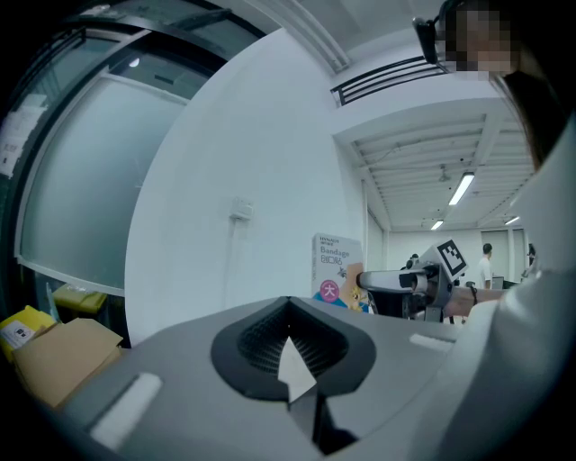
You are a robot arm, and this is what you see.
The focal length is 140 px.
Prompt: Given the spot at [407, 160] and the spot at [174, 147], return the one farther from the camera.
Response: The spot at [407, 160]

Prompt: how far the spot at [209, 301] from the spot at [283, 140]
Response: 91.0 centimetres

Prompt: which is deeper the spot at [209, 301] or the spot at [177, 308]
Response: The spot at [209, 301]

